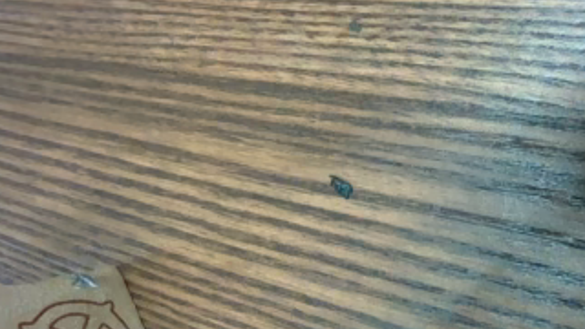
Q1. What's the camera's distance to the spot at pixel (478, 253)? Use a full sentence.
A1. The distance from the camera to the spot at pixel (478, 253) is 8.7cm.

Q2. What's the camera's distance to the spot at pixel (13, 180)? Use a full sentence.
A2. The distance from the camera to the spot at pixel (13, 180) is 14.9cm.

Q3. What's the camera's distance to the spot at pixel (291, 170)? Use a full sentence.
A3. The distance from the camera to the spot at pixel (291, 170) is 10.6cm.

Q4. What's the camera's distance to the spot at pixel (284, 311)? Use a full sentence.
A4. The distance from the camera to the spot at pixel (284, 311) is 10.7cm.

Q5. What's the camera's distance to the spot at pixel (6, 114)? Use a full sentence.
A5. The distance from the camera to the spot at pixel (6, 114) is 15.0cm.

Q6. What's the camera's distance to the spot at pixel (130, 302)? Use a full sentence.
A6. The distance from the camera to the spot at pixel (130, 302) is 12.7cm.

